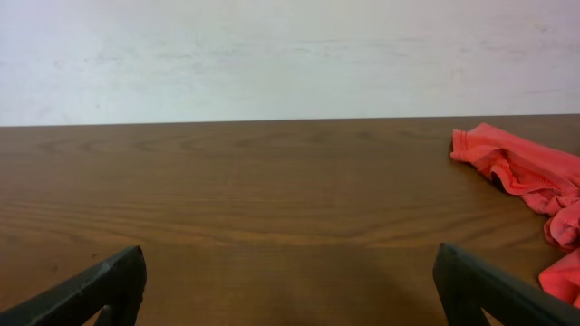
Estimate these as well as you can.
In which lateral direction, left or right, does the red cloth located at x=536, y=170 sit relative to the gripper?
right
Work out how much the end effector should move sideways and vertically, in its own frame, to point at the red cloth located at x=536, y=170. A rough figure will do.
31 cm right, then 9 cm down
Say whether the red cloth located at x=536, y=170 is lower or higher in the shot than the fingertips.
higher
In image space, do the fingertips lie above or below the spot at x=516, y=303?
above
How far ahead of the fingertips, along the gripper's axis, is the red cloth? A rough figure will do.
25 cm
